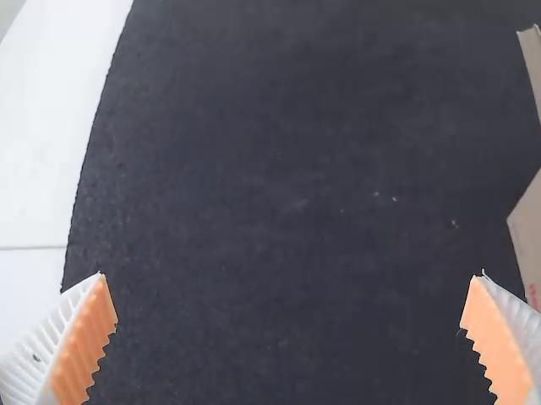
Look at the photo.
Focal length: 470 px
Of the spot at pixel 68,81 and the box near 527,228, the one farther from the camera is the spot at pixel 68,81.
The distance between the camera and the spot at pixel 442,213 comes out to 40.1 centimetres.
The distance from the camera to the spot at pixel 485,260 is 37.7 centimetres.
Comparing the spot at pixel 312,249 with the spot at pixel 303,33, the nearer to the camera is the spot at pixel 312,249.
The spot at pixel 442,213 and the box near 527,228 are 8.3 centimetres apart.
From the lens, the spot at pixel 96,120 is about 46.3 centimetres away.
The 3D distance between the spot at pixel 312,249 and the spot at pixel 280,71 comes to 21.4 centimetres.
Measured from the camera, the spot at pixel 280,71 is 49.1 centimetres away.
